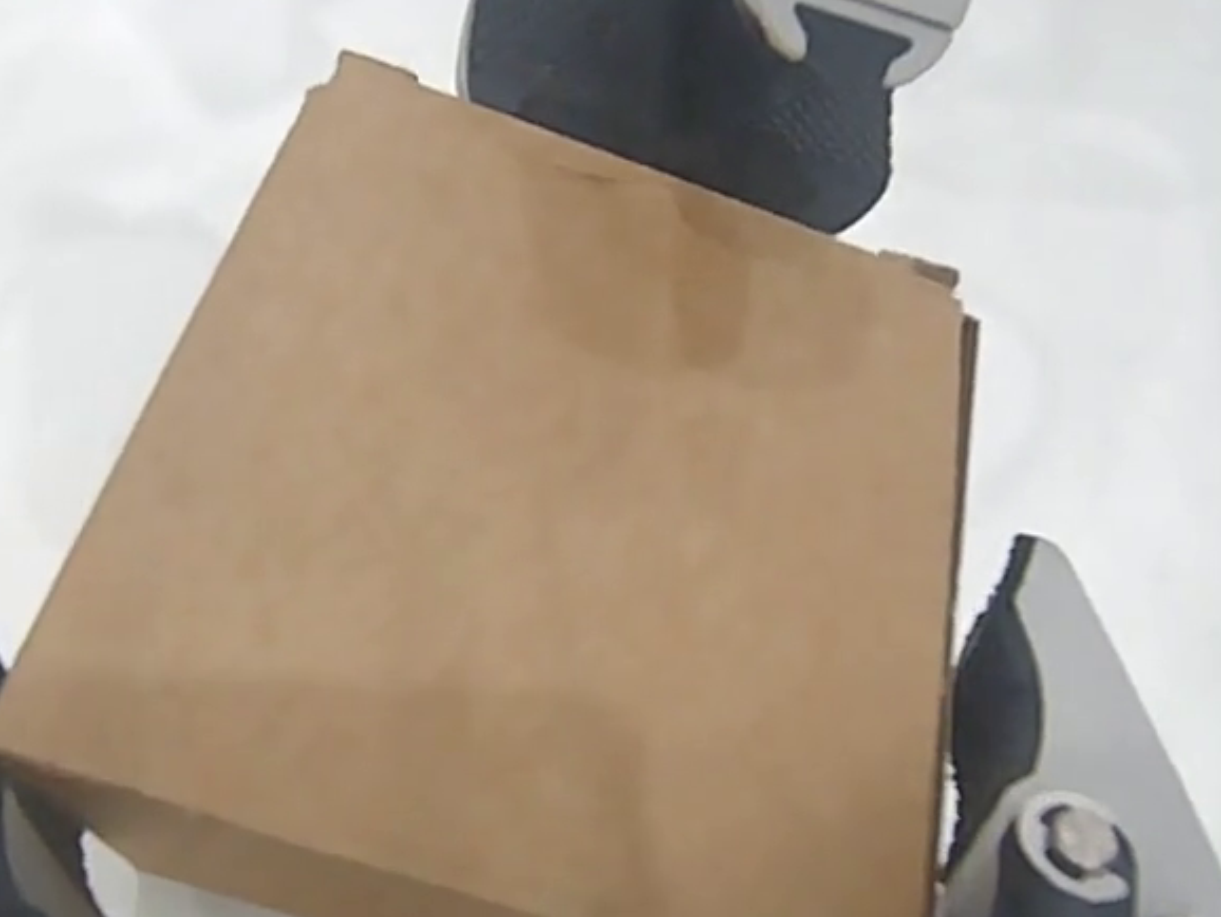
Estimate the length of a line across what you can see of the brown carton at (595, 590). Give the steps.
Actual size ≈ 7.9 cm
Edge pixels: (140, 421), (942, 720)
Size in pixels = √((942 − 140)² + (720 − 421)²) = 856 px
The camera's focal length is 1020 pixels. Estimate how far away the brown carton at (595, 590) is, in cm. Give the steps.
Depth = focal length × actual size / size in pixels = 1020 × 7.9 / 856 = 9.4 cm
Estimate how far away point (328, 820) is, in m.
0.080
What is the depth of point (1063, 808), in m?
0.084
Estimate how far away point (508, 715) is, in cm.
8.5
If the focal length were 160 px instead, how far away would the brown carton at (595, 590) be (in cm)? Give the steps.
Depth = focal length × actual size / size in pixels = 160 × 7.9 / 856 = 1.5 cm
